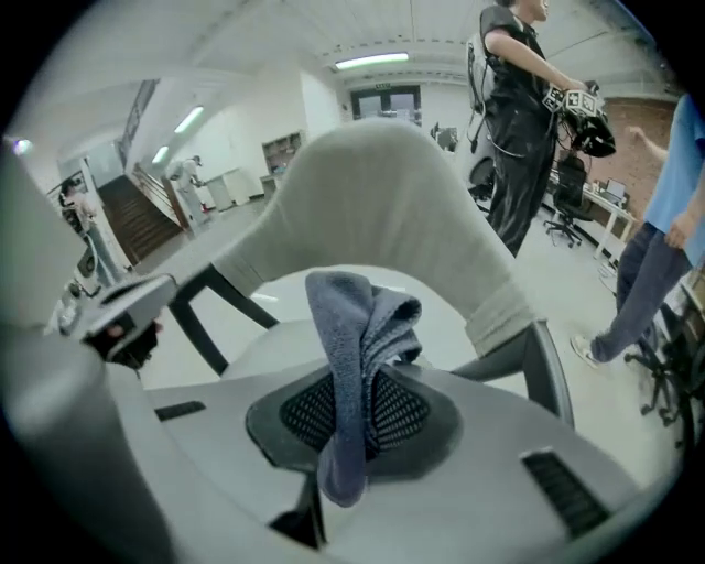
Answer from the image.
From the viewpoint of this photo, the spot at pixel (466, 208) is 18.5 cm away.
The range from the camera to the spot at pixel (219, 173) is 282.7 cm.
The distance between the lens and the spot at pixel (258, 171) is 265.6 cm.
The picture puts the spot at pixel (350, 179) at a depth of 26.6 cm.
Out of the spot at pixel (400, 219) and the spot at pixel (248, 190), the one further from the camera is the spot at pixel (248, 190).
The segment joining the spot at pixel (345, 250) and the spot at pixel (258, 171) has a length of 362.7 cm.
